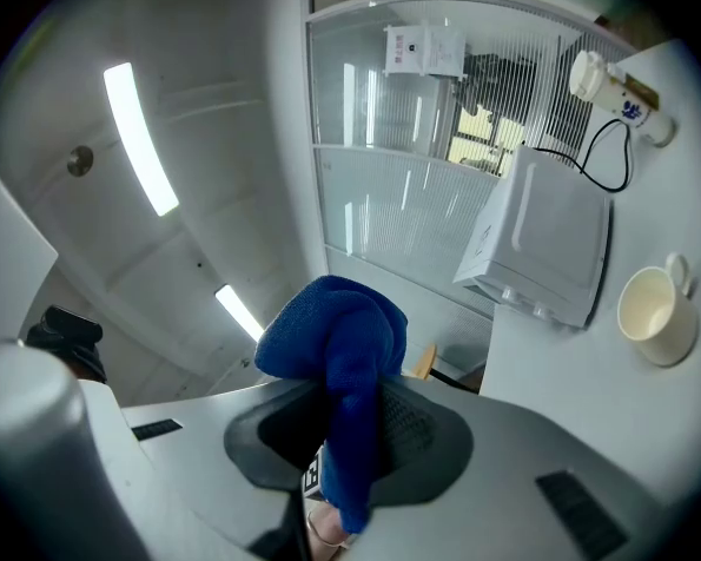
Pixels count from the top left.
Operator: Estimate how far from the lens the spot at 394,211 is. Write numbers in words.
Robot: Four feet.
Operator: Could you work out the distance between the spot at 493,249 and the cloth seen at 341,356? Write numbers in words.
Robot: One foot.
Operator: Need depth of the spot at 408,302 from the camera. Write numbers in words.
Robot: Six feet.
